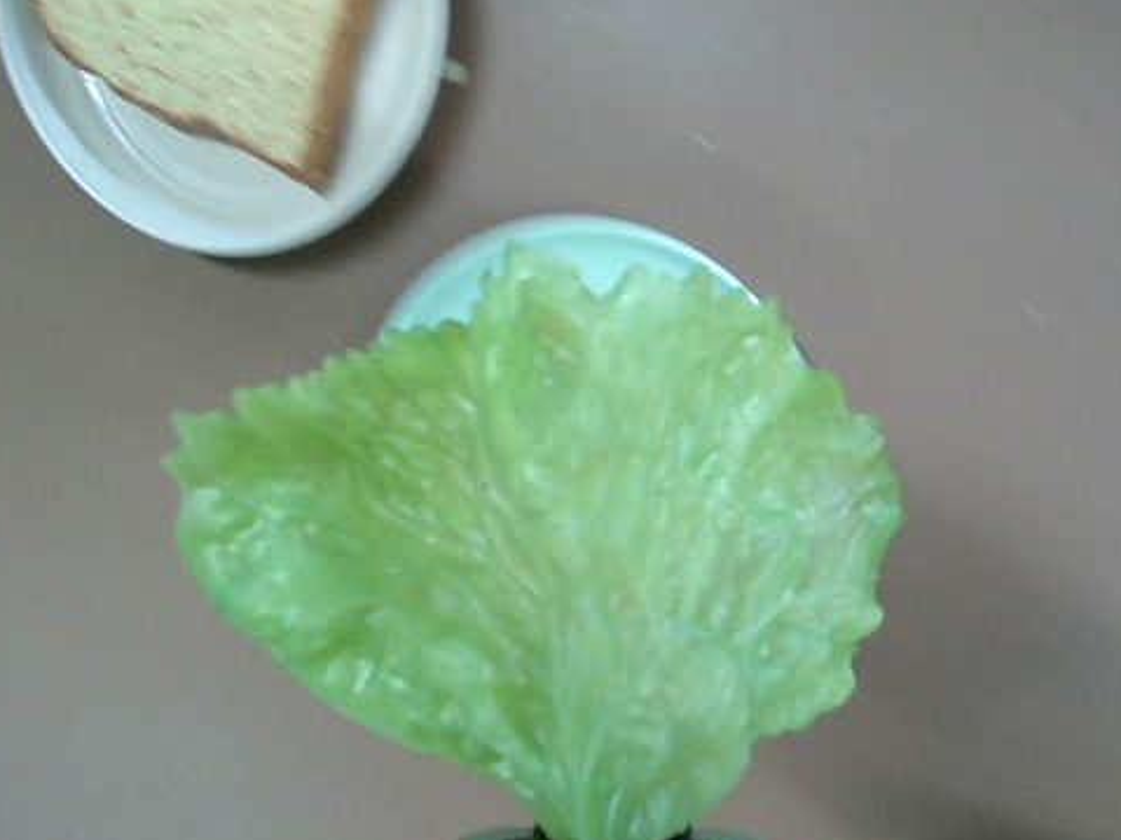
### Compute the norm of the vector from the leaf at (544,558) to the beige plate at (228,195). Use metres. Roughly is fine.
About 0.34m, straight-line.

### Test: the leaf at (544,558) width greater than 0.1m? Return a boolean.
false

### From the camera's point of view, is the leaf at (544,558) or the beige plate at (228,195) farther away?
Farther: the beige plate

